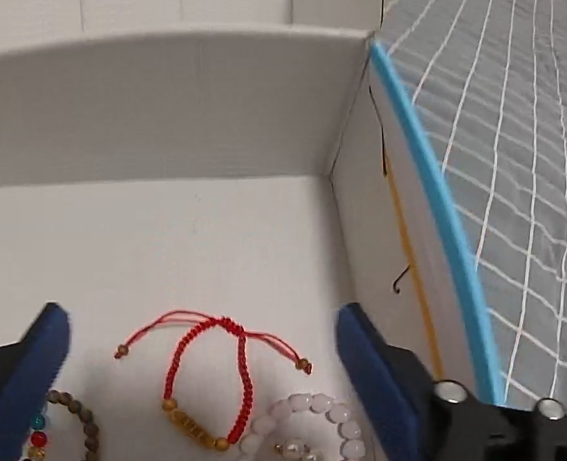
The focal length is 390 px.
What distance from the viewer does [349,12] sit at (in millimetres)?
212

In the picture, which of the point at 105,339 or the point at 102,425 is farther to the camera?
the point at 105,339

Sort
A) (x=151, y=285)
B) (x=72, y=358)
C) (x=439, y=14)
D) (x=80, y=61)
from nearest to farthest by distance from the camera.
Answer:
(x=80, y=61), (x=72, y=358), (x=151, y=285), (x=439, y=14)

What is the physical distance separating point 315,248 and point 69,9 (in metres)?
0.344

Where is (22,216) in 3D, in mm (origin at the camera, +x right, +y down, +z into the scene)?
(-180, -8, 231)

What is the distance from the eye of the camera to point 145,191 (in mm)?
255

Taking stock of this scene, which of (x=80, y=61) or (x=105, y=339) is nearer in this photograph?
(x=80, y=61)

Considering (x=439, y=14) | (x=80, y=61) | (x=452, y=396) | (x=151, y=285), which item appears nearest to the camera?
(x=452, y=396)

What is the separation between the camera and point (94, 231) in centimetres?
23.5

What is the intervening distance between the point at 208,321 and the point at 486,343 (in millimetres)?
151

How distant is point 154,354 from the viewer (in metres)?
0.204

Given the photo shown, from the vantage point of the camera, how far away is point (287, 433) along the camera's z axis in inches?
7.60

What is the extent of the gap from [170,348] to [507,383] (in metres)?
0.221

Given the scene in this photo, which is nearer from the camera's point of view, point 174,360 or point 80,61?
point 80,61

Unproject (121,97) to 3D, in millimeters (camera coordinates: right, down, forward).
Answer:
(-87, -73, 194)

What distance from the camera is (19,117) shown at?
0.617 feet

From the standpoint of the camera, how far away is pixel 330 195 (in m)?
0.272

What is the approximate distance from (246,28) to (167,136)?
0.085 m

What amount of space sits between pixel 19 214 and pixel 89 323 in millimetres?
101

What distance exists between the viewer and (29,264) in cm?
21.6

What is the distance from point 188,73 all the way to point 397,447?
0.187 metres

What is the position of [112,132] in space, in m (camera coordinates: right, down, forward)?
(-0.101, -0.059, 0.216)

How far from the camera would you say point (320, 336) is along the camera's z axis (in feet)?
0.733
